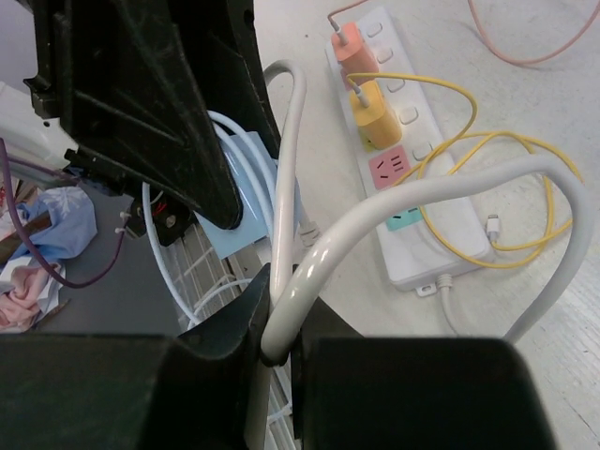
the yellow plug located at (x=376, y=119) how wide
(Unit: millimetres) 30 millimetres
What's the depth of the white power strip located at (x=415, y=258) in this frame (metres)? 0.292 metres
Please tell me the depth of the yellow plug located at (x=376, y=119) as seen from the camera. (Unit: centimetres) 29.9 centimetres
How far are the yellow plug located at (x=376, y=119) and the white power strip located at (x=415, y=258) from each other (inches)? 4.6 inches
